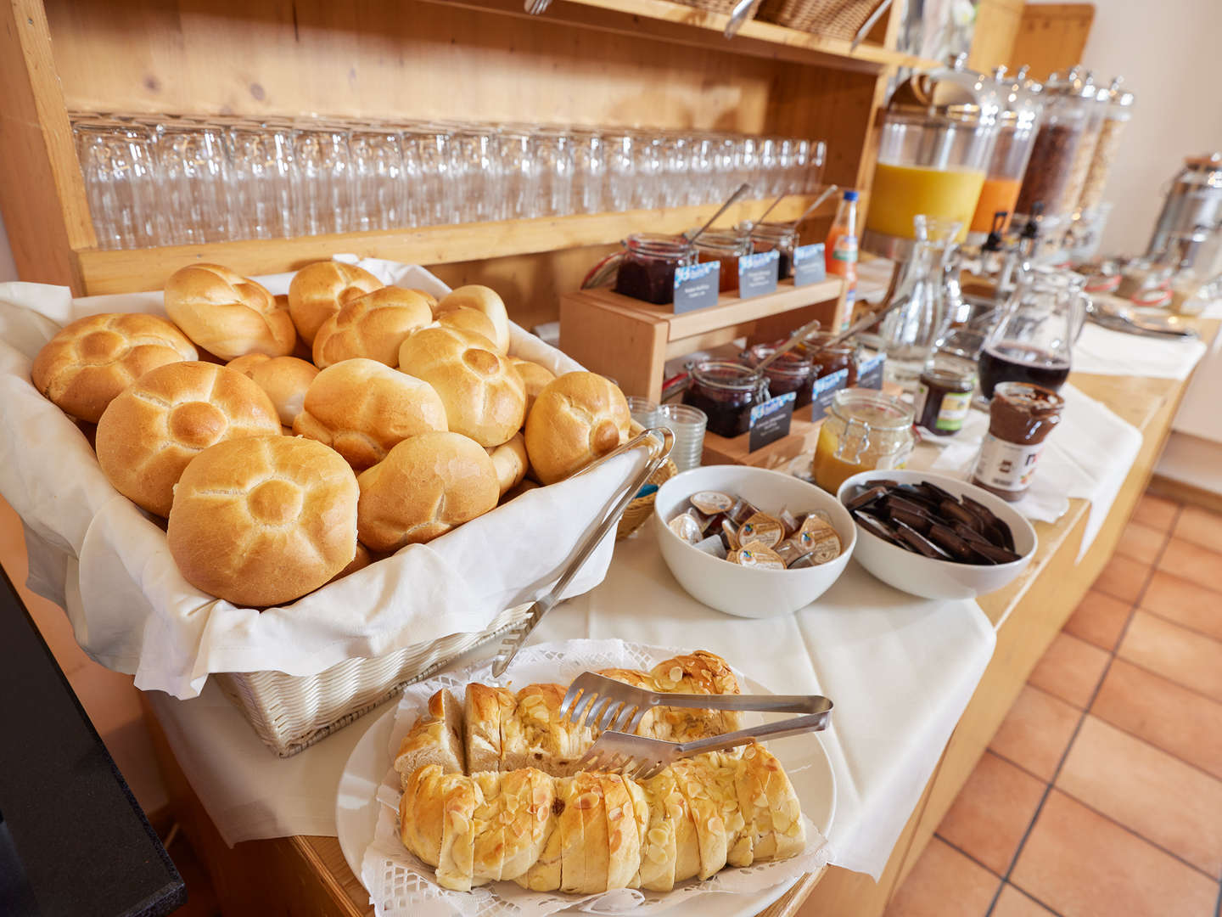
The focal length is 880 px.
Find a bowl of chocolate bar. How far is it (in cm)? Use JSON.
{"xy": [936, 533], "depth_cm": 81.2}
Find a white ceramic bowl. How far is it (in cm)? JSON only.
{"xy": [749, 580], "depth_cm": 73.1}
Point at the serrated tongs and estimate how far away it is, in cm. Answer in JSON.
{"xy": [660, 753], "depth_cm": 56.0}
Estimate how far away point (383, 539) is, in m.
0.589
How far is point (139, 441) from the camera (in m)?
0.558
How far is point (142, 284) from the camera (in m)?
0.748
